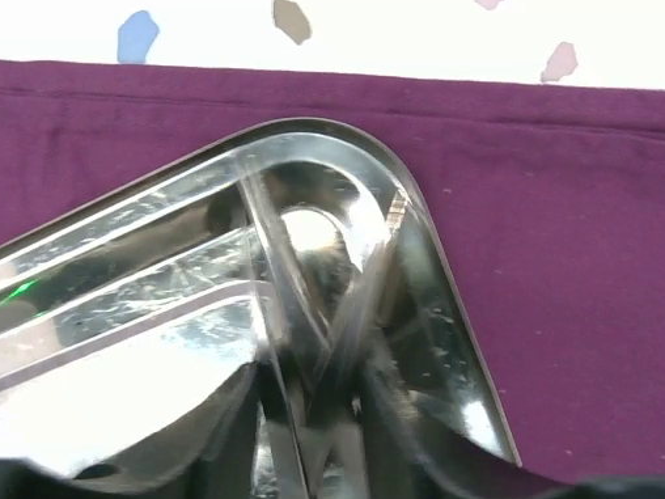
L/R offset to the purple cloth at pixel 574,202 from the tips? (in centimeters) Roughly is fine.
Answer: The side-to-side move that centers the gripper on the purple cloth at pixel 574,202 is 7 centimeters right.
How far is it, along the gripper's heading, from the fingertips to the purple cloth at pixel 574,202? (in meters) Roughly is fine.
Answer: The gripper's remaining advance to be level with the purple cloth at pixel 574,202 is 0.03 meters.
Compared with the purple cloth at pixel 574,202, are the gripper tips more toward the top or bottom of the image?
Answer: The gripper tips are closer to the bottom edge than the purple cloth at pixel 574,202.
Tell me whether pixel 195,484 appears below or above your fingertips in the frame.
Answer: Pixel 195,484 appears below the fingertips in the frame.
